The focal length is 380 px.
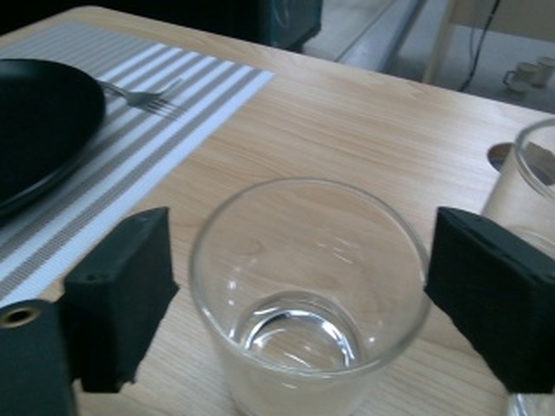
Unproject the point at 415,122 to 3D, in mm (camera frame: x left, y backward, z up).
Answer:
(-115, -318, 72)

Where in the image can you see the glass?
(311, 286)

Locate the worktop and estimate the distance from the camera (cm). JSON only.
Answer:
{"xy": [372, 122], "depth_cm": 31.6}

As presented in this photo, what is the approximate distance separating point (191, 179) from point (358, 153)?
4.94 inches

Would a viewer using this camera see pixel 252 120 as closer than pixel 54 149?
No

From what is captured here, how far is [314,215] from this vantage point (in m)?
0.162

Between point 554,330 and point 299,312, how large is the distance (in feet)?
0.424

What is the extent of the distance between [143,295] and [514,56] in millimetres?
2326

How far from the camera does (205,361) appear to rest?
177 mm

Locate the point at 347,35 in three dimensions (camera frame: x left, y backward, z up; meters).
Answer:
(-0.382, -2.060, 0.943)

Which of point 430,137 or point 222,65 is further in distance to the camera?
point 222,65

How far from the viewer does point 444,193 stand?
0.849ft

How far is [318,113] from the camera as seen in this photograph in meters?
0.324

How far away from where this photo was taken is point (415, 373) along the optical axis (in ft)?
0.573

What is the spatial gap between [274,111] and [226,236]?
0.686 feet

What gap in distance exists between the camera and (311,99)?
0.341 meters

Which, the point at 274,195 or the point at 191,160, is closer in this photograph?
the point at 274,195

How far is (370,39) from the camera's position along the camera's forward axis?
79.88 inches

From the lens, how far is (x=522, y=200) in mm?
145
